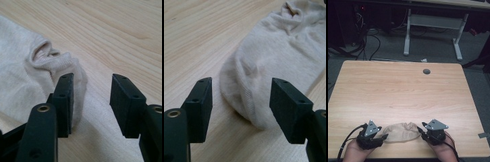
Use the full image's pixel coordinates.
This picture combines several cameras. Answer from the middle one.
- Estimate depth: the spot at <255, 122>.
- 11.8 centimetres
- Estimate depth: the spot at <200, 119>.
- 7.1 centimetres
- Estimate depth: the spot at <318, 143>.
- 6.4 centimetres
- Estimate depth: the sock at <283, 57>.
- 16.6 centimetres
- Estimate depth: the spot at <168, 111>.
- 6.7 centimetres
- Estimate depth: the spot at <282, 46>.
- 17.5 centimetres
